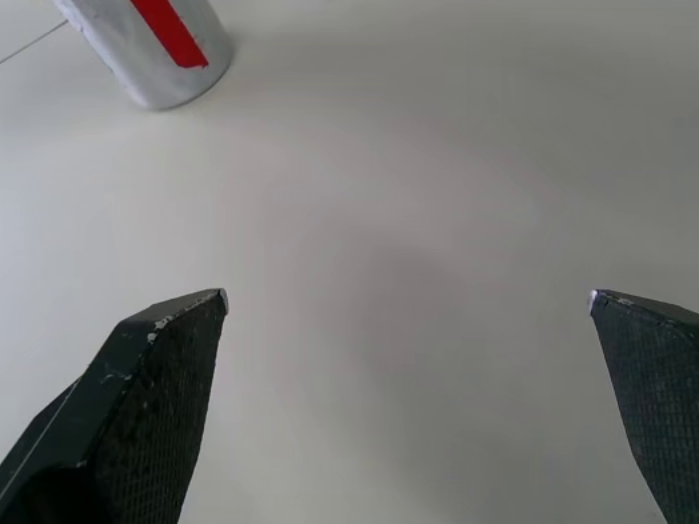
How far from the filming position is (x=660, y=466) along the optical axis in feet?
0.249

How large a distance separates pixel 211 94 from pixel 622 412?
0.215m

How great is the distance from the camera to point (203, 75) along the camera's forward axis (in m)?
0.240

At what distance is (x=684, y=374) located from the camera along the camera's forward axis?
0.071 metres

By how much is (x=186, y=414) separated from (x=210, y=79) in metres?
0.200

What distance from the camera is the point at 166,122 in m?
0.242

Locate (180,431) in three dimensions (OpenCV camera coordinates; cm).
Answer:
(-2.5, 2.5, 7.7)

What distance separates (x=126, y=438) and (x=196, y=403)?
0.023m

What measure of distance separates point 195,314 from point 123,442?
0.029 meters

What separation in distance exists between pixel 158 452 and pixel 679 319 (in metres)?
0.076

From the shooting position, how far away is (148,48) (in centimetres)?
22.5

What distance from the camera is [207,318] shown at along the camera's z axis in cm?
9.5

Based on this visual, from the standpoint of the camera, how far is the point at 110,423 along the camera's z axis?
0.193 feet

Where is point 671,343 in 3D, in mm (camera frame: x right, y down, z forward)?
(47, 12, 74)

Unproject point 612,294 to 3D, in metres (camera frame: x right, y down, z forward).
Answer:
(0.051, 0.006, 0.101)

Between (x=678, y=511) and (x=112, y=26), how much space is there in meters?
0.241

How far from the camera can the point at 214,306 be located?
99mm

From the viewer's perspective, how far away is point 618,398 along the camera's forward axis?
91mm
